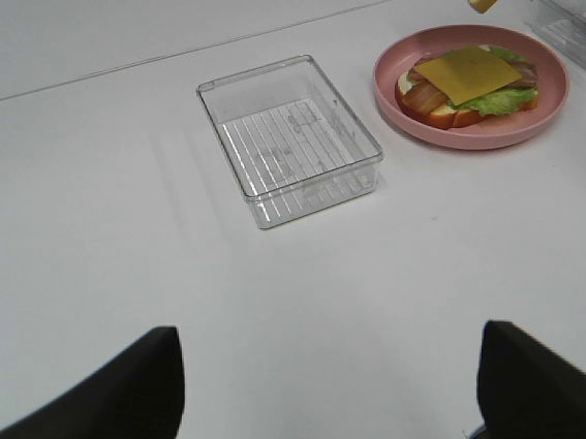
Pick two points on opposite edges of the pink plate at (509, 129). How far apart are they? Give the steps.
Real size ≈ 20.3 cm
Endpoints: (374, 87), (567, 87)
Size in the image = 567 − 374 = 193 px
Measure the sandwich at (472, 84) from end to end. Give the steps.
Real size ≈ 15.5 cm
Endpoints: (398, 104), (536, 68)
Size in the image = √((536 − 398)² + (104 − 68)²) = 143 px
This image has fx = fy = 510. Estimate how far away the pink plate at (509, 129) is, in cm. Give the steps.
Depth = focal length × real size ÷ size in the image = 510 × 20.3 ÷ 193 = 53.6 cm
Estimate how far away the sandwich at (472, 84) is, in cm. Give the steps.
Depth = focal length × real size ÷ size in the image = 510 × 15.5 ÷ 143 = 55.3 cm
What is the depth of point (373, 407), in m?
0.358
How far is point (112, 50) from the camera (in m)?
0.692
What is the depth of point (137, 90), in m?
0.629
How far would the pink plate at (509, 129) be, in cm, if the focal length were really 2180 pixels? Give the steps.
Depth = focal length × real size ÷ size in the image = 2180 × 20.3 ÷ 193 = 229.3 cm
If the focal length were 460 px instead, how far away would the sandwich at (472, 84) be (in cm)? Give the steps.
Depth = focal length × real size ÷ size in the image = 460 × 15.5 ÷ 143 = 49.9 cm
